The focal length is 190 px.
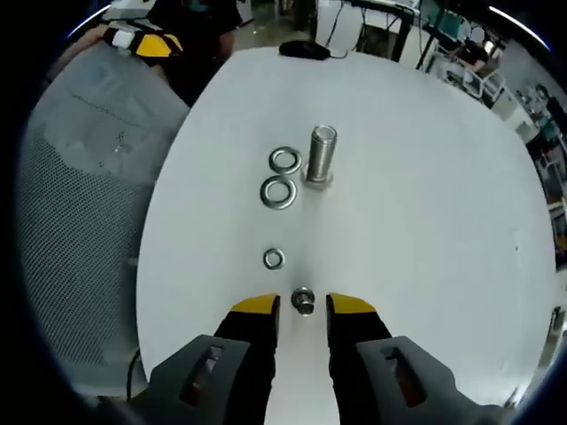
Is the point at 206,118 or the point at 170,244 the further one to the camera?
the point at 206,118

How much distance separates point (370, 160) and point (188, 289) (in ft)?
0.803

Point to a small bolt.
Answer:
(303,301)

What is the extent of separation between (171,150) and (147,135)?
0.171ft

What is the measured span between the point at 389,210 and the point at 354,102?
17.8cm

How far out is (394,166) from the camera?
20.2cm

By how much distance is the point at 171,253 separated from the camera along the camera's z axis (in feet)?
0.539

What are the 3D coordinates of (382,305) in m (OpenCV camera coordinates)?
(0.082, 0.088, 0.150)

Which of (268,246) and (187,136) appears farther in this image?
(187,136)

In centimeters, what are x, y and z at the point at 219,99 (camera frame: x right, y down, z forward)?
(-12.6, -18.5, 24.8)

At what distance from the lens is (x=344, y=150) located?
0.683 ft

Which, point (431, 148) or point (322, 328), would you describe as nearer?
point (322, 328)

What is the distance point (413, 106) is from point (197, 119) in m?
0.367

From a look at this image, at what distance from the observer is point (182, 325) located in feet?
0.455

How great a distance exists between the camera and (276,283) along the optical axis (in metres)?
0.158

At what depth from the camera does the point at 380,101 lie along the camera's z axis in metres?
0.249

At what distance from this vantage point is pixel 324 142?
0.132 m

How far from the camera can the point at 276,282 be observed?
158mm
